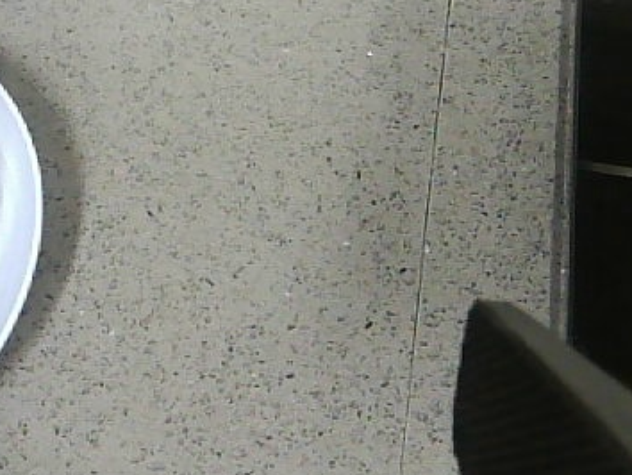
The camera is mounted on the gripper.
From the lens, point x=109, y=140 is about 16.1 in away.
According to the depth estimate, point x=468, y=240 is 15.7 in from the camera.
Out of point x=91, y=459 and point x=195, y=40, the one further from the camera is point x=195, y=40.
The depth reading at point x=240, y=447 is 14.2 in.
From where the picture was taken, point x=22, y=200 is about 14.8 in away.
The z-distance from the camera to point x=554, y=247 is 15.7 in.
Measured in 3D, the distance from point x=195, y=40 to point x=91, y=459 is 8.0 in.
